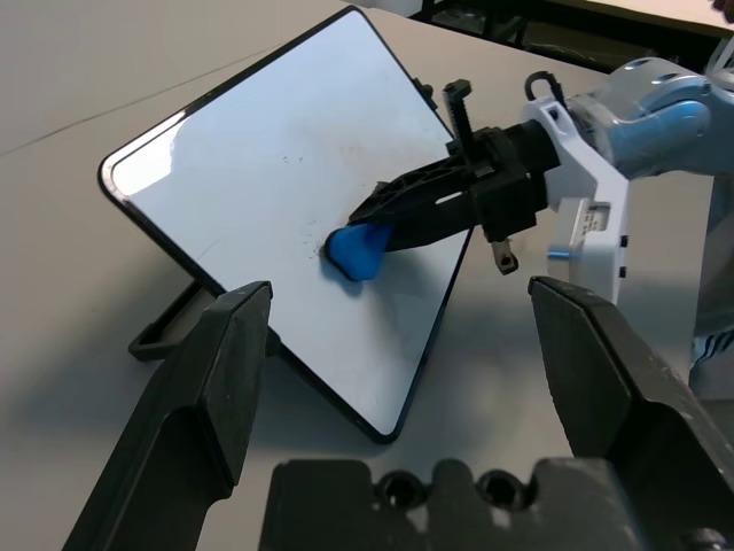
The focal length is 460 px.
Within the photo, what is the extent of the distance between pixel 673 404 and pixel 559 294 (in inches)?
1.38

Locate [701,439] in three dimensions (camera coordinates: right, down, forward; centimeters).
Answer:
(4.6, 2.3, 6.3)

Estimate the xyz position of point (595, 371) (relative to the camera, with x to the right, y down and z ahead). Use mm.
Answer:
(42, 17, 83)

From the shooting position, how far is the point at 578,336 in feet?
0.297

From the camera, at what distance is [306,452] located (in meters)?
0.242

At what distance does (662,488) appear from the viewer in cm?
7.0

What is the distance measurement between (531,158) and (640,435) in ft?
0.637

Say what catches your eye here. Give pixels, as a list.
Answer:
- board [254, 195]
- eraser [358, 251]

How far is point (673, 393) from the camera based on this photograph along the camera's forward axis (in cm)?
7.1

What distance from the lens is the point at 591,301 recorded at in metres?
0.092

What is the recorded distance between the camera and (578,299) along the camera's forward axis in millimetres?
94

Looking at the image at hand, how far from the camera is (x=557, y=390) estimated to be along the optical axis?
9.9 cm

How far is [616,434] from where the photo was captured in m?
0.076
